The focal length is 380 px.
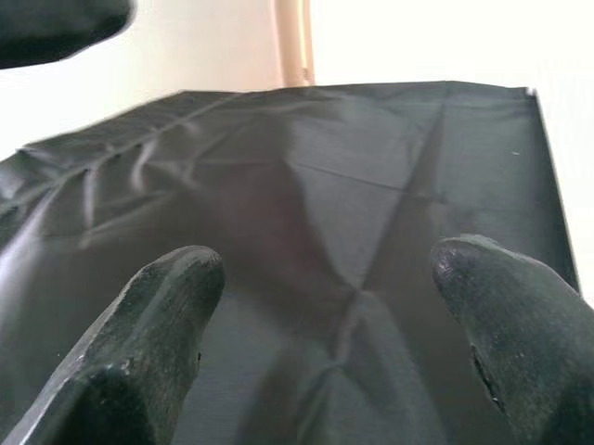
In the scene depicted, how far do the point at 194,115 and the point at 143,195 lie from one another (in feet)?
0.86

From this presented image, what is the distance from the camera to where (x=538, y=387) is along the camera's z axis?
2.43 inches

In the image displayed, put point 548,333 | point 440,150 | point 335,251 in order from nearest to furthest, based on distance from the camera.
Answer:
1. point 548,333
2. point 335,251
3. point 440,150

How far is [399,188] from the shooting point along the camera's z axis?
0.890 feet

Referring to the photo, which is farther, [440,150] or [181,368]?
[440,150]

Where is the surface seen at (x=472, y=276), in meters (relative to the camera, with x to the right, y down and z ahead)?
(0.039, 0.014, 0.081)

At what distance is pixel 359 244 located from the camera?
218 millimetres

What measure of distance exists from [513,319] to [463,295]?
17mm

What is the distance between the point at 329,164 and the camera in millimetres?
318

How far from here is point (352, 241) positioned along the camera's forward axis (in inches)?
8.66

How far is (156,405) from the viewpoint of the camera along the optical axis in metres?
0.06

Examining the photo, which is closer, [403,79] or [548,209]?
[548,209]

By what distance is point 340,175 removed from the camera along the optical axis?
29.5cm

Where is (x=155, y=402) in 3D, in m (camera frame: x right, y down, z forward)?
(-0.024, 0.032, 0.063)

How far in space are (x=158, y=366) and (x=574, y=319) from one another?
6.9 cm

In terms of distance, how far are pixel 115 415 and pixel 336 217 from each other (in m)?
0.19

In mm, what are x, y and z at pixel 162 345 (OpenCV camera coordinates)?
(-23, 23, 66)

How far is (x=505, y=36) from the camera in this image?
18.84 inches

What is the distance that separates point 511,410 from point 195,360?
0.205 feet

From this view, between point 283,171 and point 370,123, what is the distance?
148 millimetres

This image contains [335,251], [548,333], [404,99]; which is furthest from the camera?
[404,99]

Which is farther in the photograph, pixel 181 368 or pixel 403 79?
pixel 403 79

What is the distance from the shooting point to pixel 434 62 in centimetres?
52.9
